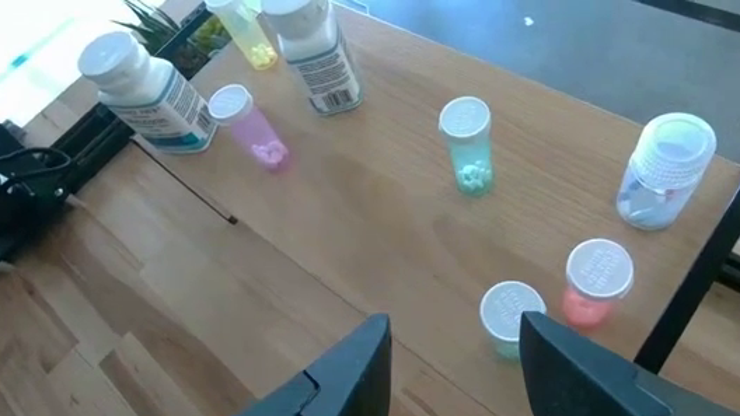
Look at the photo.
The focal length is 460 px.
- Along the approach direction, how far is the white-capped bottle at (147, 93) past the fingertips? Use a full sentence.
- In the gripper's forward direction, the gap from the tips to the white-capped bottle at (147, 93) measures 217 mm.
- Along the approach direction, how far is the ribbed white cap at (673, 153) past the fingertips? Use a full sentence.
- In the gripper's forward direction, the gap from the tips to the ribbed white cap at (673, 153) measures 111 mm.
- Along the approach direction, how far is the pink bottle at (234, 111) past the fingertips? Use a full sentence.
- In the gripper's forward direction, the gap from the tips to the pink bottle at (234, 111) measures 188 mm.
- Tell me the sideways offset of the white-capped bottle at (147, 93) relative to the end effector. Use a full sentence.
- The side-to-side move that centers the gripper on the white-capped bottle at (147, 93) is 188 mm left.
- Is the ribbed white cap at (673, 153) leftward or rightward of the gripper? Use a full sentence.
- Aligning the TCP with the ribbed white cap at (673, 153) requires a shift to the right.
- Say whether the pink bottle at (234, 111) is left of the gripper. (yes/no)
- Yes
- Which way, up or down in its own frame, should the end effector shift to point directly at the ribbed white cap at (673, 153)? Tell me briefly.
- It's up in the gripper's frame.
